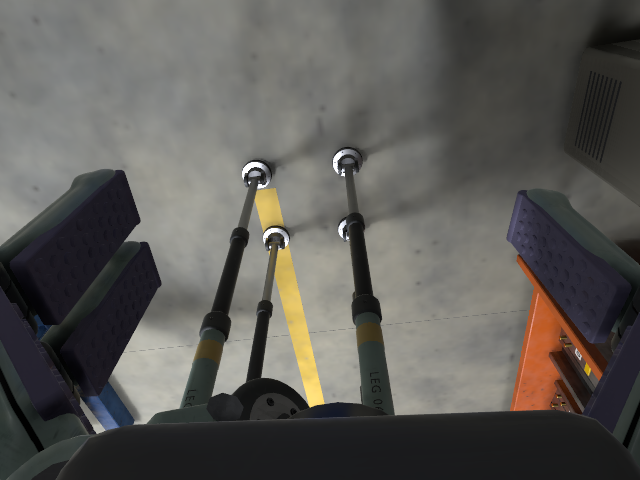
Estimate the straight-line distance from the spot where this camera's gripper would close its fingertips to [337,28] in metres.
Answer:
1.113

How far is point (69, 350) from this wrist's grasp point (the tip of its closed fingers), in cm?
7.9

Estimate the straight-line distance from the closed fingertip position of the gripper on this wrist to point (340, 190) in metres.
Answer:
1.238

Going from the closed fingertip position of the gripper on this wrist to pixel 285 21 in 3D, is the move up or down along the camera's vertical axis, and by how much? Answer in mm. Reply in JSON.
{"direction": "up", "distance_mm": 581}

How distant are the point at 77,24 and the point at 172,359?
53.05 inches

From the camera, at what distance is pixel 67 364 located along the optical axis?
0.098m

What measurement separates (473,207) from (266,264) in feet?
2.550

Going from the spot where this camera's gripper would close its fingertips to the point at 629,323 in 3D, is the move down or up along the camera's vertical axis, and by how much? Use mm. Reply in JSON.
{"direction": "down", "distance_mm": 24}

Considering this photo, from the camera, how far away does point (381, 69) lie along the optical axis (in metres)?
1.147

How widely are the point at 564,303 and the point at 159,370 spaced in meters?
2.028

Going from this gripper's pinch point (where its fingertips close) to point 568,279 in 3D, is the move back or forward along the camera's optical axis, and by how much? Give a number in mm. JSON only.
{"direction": "back", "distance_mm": 29}

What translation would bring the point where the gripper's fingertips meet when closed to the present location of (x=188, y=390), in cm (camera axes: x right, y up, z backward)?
(-20.4, -23.6, -48.3)

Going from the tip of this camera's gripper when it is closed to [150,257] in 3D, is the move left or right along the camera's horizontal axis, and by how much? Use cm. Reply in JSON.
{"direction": "left", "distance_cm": 6.0}

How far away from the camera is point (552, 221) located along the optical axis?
110mm

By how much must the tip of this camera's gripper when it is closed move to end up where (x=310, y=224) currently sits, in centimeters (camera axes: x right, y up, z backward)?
(-3.6, 4.9, -130.0)

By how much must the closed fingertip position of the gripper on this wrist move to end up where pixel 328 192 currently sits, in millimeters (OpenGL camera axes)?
(27, 155, -1230)

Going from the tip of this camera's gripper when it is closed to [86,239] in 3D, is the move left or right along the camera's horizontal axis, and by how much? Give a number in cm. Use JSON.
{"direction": "left", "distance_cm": 6.1}

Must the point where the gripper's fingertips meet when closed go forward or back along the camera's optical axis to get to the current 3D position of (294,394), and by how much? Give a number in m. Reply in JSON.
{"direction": "forward", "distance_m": 0.300}

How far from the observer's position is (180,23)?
3.547 feet

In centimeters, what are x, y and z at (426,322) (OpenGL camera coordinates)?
(45.1, -35.0, -170.3)
